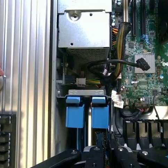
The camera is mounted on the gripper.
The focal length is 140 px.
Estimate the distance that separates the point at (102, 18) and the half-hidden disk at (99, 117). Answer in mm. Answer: Approximately 121 millimetres
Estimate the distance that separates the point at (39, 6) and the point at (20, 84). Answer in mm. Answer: Approximately 205 millimetres
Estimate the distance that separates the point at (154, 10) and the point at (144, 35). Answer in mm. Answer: Approximately 73 millimetres
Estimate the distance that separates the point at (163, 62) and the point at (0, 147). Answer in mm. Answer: Approximately 407 millimetres
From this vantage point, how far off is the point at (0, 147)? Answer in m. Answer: Approximately 0.310 metres
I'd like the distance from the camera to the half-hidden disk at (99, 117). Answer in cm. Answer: Approximately 17.0 centimetres
